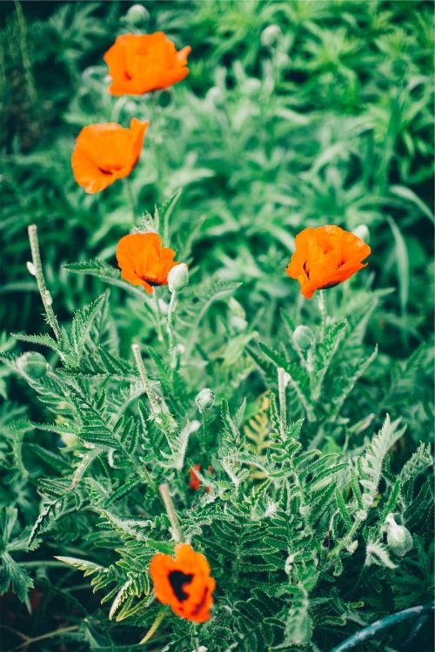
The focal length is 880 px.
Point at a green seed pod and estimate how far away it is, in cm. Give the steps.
Position in the image: (398, 537)
Edge pixels: (388, 515), (405, 554)
Apparent size = sqrt((405 - 388)^2 + (554 - 515)^2) = 43 px
Real size ≈ 3.7 cm
Distance = focal length * real size / apparent size = 880 * 3.7 / 43 = 75.7 cm
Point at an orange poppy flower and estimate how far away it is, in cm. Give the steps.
Position in the image: (144, 63)
Edge pixels: (109, 68), (186, 58)
Apparent size = sqrt((186 - 109)^2 + (68 - 58)^2) = 78 px
Real size ≈ 9.1 cm
Distance = focal length * real size / apparent size = 880 * 9.1 / 78 = 102.7 cm
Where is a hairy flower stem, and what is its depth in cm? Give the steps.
Position in the image: (42, 282)
Edge pixels: (30, 226), (57, 341)
Apparent size = sqrt((57 - 30)^2 + (341 - 226)^2) = 118 px
Real size ≈ 10.6 cm
Distance = focal length * real size / apparent size = 880 * 10.6 / 118 = 79.1 cm
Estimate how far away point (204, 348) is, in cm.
107.0
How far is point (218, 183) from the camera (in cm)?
136.5
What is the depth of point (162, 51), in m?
1.015
